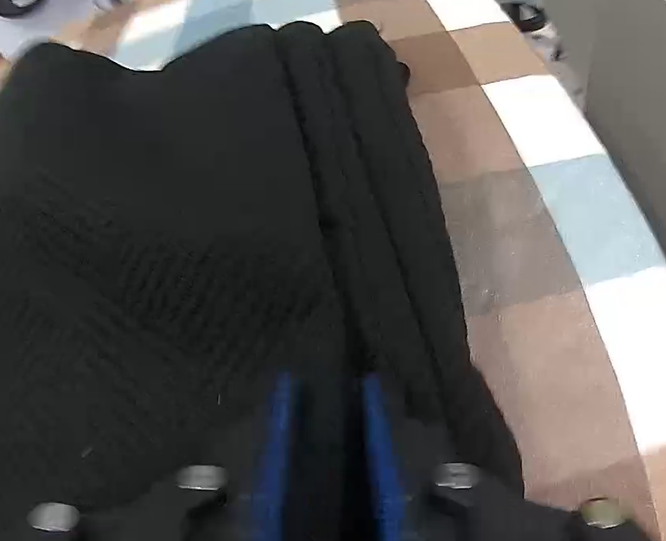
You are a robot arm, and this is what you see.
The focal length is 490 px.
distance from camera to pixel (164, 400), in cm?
About 15.0 cm.

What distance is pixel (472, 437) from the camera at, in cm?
About 11.4 cm.

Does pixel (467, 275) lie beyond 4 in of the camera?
Yes.

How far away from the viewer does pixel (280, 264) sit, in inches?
About 6.2 in.

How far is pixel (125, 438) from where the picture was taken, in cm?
About 14.5 cm.

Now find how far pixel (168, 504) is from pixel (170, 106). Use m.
About 0.208 m.

